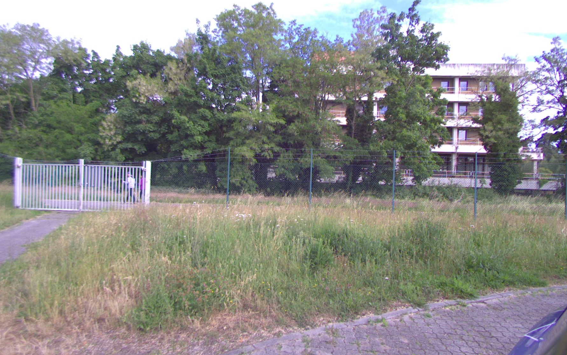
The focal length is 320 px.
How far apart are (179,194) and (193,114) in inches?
213

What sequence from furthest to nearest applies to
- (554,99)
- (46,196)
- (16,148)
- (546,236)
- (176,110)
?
(554,99) → (16,148) → (176,110) → (46,196) → (546,236)

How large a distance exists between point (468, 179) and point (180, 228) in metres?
37.7

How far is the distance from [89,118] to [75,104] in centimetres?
328

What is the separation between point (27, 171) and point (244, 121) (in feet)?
36.7

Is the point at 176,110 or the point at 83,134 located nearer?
the point at 176,110

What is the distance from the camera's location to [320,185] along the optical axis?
81.7 feet

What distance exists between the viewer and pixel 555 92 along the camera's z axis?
2570 cm

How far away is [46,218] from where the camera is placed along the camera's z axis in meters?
10.3

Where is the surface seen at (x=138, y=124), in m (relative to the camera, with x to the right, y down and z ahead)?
(-10.05, -3.53, 21.75)

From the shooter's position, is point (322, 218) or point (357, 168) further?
point (357, 168)

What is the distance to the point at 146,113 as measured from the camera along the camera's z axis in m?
23.5

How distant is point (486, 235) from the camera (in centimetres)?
603

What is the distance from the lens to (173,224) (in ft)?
21.5

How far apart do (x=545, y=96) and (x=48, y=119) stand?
4027 centimetres

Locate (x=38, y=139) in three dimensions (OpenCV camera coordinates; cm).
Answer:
(-2007, -296, 2564)

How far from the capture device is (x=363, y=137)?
25.6 metres

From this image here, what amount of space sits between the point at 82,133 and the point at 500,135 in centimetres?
3210

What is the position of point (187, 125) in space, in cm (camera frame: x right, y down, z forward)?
(-617, -323, 2031)

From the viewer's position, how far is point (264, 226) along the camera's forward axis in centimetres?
624

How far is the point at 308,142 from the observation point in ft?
68.0

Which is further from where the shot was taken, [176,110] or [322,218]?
[176,110]

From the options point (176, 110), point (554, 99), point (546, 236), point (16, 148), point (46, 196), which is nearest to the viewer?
point (546, 236)
